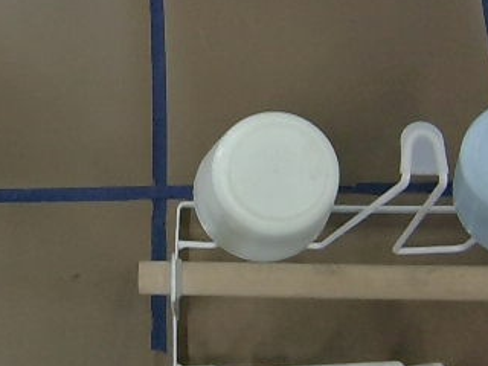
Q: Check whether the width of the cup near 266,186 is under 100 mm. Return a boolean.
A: true
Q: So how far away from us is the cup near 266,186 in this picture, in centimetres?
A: Its depth is about 34.7 cm.
